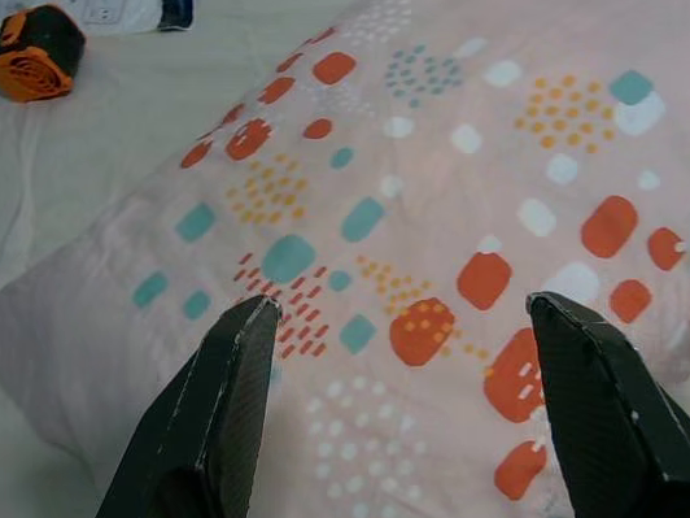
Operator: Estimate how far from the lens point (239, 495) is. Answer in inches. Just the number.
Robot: 3.3
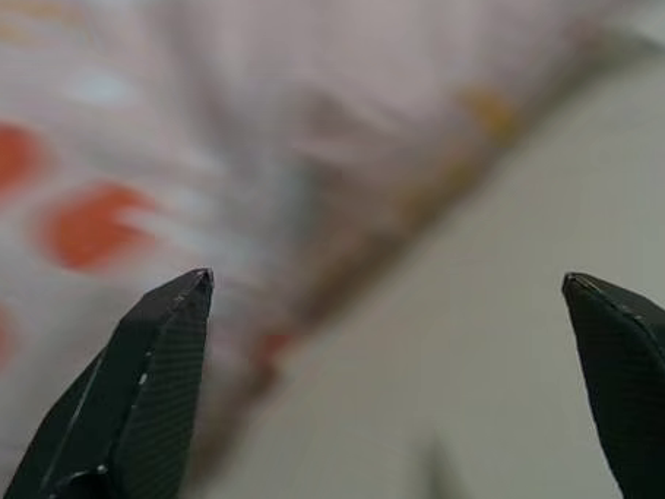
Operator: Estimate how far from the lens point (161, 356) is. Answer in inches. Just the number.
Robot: 3.4
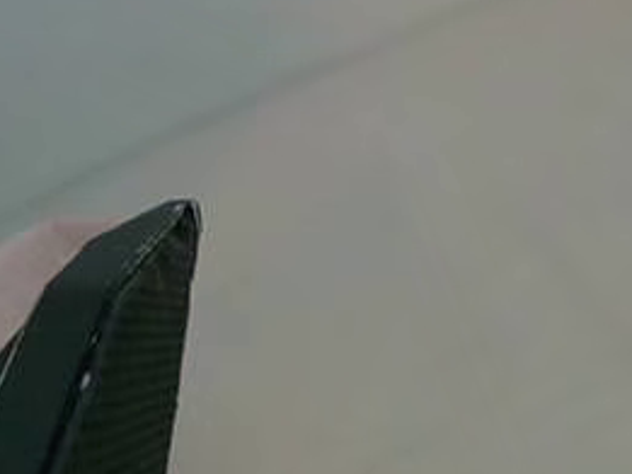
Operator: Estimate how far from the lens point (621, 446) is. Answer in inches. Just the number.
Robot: 15.4
